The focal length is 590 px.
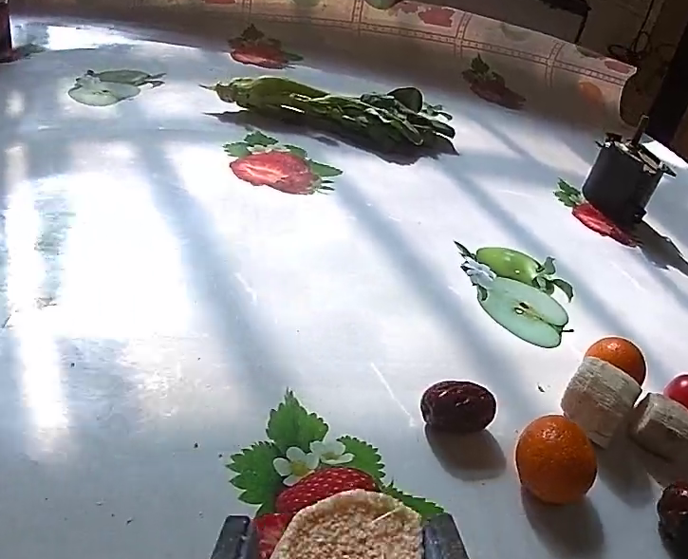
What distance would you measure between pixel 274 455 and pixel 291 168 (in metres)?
0.229

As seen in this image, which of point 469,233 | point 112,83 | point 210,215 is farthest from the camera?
point 112,83

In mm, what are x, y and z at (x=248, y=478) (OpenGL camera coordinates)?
(-35, -71, -198)

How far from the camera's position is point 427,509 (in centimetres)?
20.4

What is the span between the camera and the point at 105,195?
12.59 inches

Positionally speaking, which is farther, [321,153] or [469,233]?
[321,153]

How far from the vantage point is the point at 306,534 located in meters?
0.105

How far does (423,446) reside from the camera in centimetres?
22.7

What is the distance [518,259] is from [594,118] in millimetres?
442

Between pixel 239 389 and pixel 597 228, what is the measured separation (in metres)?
0.335

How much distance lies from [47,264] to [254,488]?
15.9 centimetres

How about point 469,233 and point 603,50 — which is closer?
point 469,233

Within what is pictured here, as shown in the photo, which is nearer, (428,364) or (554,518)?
(554,518)

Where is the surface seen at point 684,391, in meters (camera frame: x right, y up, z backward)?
(0.177, -0.051, -0.262)

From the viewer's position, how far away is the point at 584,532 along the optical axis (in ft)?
0.684

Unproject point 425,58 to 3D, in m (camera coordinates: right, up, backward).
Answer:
(0.094, 0.262, -0.646)

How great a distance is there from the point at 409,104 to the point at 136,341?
0.334m

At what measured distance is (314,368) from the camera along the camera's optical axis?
24.7 centimetres

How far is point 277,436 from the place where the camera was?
0.215m

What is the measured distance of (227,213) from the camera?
0.329 meters

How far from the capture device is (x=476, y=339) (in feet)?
0.948

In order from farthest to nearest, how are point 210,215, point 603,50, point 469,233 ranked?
point 603,50 > point 469,233 > point 210,215

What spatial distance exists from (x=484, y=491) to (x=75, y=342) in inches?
7.13
